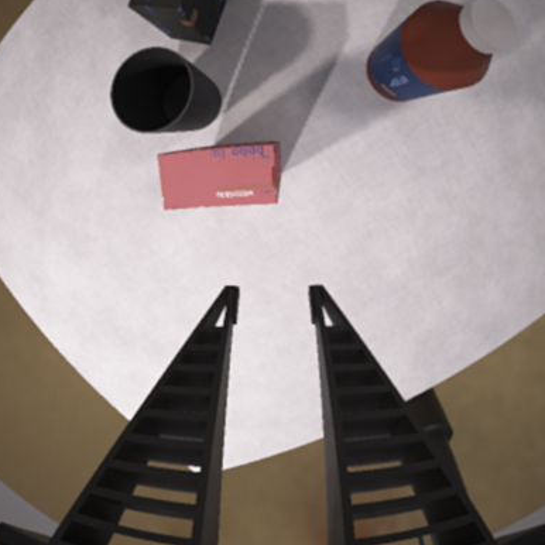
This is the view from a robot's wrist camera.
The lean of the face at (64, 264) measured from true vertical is 90 degrees.
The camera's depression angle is 66 degrees.
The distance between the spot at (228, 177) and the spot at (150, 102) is 5.8 inches.
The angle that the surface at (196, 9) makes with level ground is 90 degrees.
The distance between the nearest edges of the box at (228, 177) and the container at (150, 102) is 0.7 inches.
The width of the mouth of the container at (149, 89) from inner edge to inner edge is 2.3 inches.
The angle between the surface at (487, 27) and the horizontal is 0 degrees.
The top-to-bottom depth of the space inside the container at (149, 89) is 3.8 inches.
